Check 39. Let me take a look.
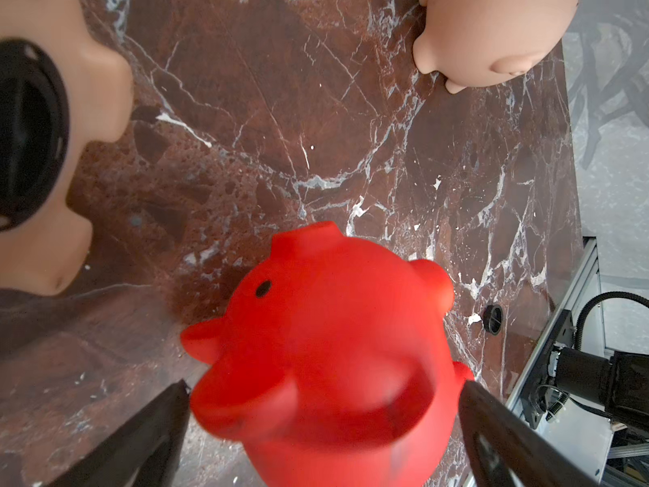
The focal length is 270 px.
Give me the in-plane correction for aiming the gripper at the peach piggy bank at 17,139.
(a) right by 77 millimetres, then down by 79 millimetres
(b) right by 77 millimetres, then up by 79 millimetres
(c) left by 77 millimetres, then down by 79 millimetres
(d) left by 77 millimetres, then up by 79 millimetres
d

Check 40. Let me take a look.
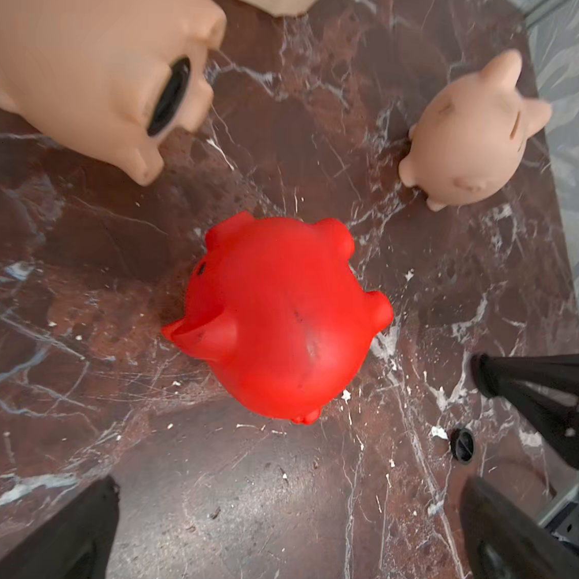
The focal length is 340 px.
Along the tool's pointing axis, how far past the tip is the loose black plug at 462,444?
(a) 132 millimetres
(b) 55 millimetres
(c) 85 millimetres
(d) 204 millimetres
d

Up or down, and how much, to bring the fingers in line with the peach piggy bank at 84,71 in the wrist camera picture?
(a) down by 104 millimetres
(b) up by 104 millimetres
b

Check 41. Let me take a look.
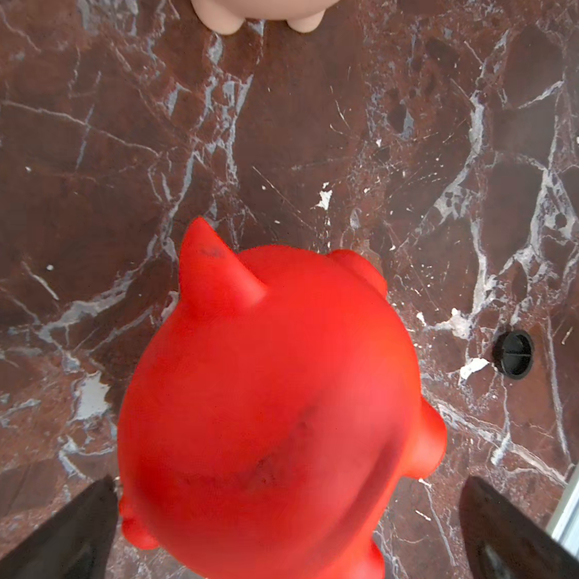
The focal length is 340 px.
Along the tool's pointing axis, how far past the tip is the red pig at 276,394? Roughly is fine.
12 millimetres

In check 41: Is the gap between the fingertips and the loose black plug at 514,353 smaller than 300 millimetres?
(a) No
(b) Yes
b

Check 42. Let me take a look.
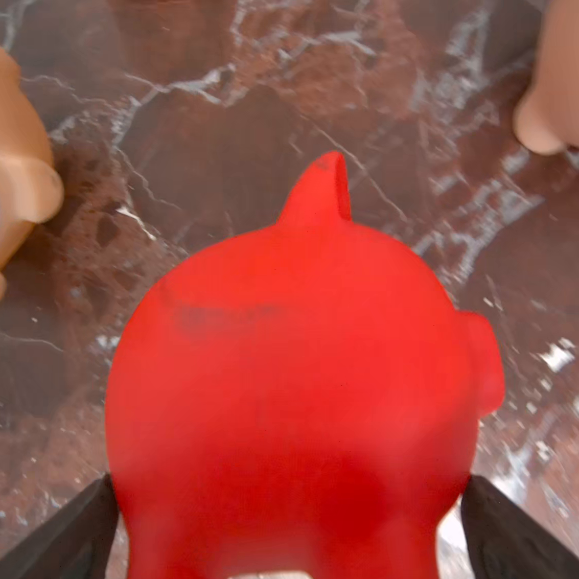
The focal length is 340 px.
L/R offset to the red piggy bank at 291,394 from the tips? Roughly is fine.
right by 1 millimetre

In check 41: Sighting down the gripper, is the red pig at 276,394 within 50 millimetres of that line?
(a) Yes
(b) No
a

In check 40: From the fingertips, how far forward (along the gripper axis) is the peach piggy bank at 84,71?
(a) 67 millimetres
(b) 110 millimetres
b

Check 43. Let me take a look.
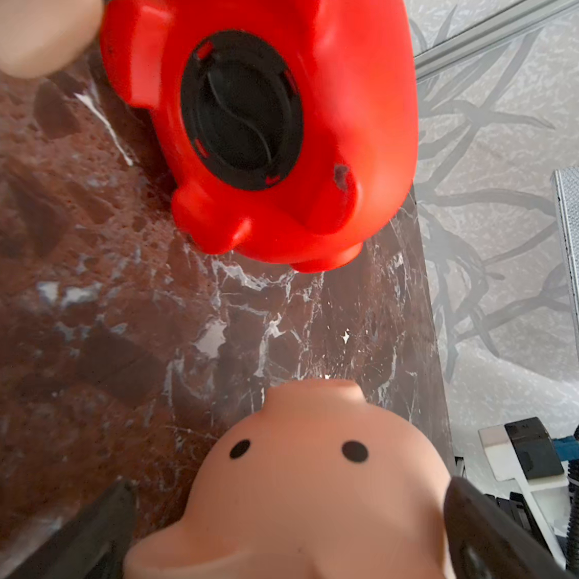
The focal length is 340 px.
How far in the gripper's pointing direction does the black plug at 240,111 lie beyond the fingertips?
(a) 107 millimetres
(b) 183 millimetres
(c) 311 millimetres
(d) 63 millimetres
d

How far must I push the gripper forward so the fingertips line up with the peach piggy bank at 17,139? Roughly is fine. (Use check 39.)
10 millimetres

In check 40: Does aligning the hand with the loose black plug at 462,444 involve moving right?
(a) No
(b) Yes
b

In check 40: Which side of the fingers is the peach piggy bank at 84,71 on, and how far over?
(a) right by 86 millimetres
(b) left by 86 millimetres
b

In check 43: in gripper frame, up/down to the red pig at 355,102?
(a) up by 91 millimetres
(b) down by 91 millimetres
a

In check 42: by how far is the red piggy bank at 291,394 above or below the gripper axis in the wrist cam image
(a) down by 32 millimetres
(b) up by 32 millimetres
b

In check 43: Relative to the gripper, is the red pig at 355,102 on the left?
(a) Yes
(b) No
b

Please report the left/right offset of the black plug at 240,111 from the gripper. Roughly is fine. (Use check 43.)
left by 15 millimetres

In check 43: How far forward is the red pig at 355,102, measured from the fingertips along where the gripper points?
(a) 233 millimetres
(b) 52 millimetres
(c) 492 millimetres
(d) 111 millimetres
b

